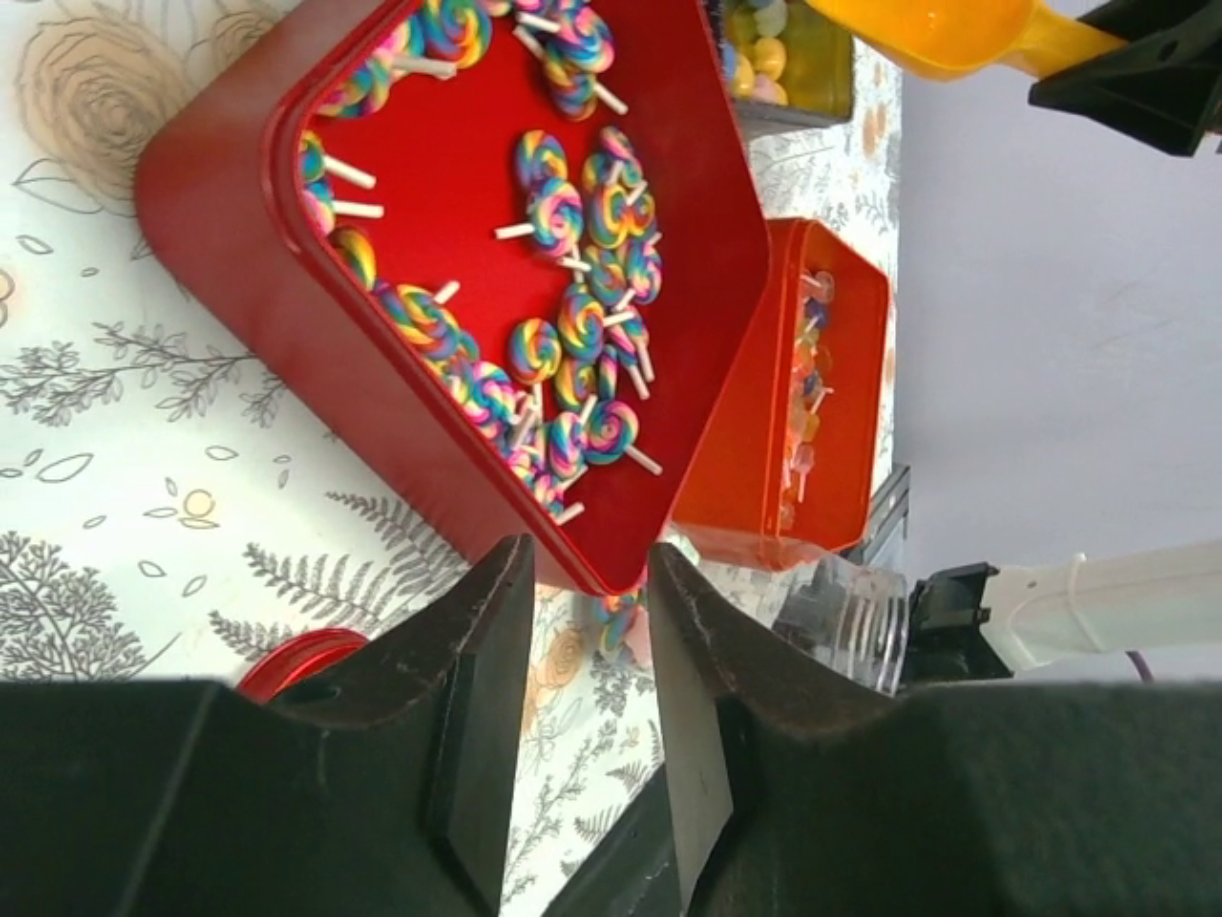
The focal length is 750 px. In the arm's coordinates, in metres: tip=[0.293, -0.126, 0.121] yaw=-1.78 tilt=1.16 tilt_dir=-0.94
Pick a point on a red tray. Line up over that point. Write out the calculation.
Red tray: at (222, 218)
Going straight down, the gripper lands at: (267, 501)
Offset right in the picture ≈ -0.031 m
Offset up in the picture ≈ 0.068 m
Picture right, in the arm's axes = (cos(yaw), sin(yaw)) = (cos(-1.78), sin(-1.78)) = (-0.208, -0.978)
Picture up, in the arm's axes = (-sin(yaw), cos(yaw)) = (0.978, -0.208)
Move = offset right × picture right + offset up × picture up = -0.031 × (-0.208, -0.978) + 0.068 × (0.978, -0.208) = (0.073, 0.016) m
New position = tip + move = (0.293, -0.126) + (0.073, 0.016) = (0.366, -0.110) m
Length of the move = √(0.073² + 0.016²) = 0.075 m
Lined up to begin with (within 0.02 m)? 0.075 ≥ 0.02, so no
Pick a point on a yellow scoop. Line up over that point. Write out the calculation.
Yellow scoop: at (940, 39)
Going straight down, the gripper lands at: (267, 501)
Offset right in the picture ≈ 0.292 m
Offset up in the picture ≈ 0.199 m
Picture right, in the arm's axes = (cos(yaw), sin(yaw)) = (cos(-1.78), sin(-1.78)) = (-0.208, -0.978)
Picture up, in the arm's axes = (-sin(yaw), cos(yaw)) = (0.978, -0.208)
Move = offset right × picture right + offset up × picture up = 0.292 × (-0.208, -0.978) + 0.199 × (0.978, -0.208) = (0.134, -0.327) m
New position = tip + move = (0.293, -0.126) + (0.134, -0.327) = (0.427, -0.453) m
Length of the move = √(0.134² + (-0.327)²) = 0.353 m
Lined up to begin with (within 0.02 m)? 0.353 ≥ 0.02, so no
